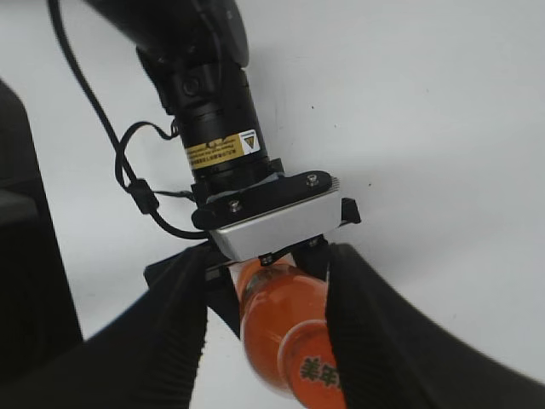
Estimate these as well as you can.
**Work out how far the bottle is from the camera's viewpoint.**
Its depth is about 6.0 inches.

**How broad is the label at pixel (218, 151)?**
Probably around 0.6 inches.

**how long is the thing, the label at pixel (218, 151)**
Maybe 1.8 inches.

**What's the distance from my viewpoint to the label at pixel (218, 151)?**
Around 10.3 inches.

